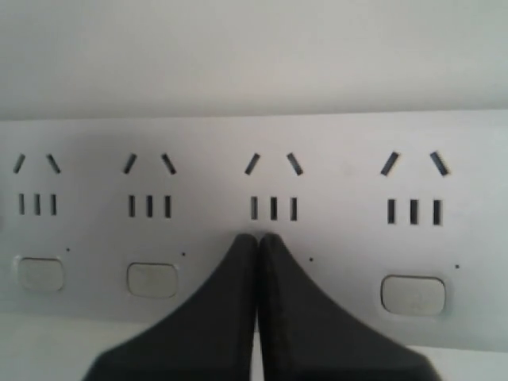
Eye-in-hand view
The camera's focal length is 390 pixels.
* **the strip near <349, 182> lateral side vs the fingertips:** right
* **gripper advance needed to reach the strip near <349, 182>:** 0.005 metres
